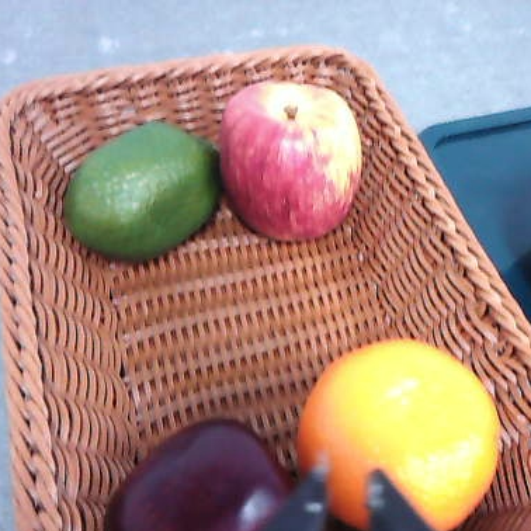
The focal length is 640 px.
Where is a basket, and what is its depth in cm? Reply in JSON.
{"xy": [226, 326], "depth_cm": 31.3}
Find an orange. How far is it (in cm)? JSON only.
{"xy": [398, 408], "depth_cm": 22.7}
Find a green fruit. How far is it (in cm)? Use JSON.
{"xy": [142, 193], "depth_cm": 29.0}
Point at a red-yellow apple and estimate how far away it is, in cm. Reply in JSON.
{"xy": [288, 136], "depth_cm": 28.9}
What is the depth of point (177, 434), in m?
0.224
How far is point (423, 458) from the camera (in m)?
0.219
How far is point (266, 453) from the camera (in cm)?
22.1
